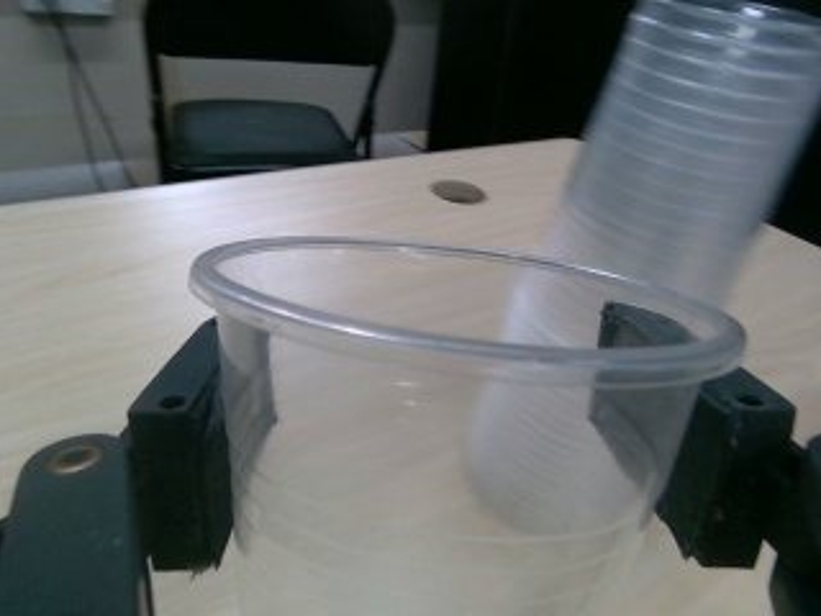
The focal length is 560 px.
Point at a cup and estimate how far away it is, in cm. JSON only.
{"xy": [388, 391], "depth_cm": 5.7}
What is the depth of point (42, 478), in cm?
6.2
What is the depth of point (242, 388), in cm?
6.7
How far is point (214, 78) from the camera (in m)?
1.37
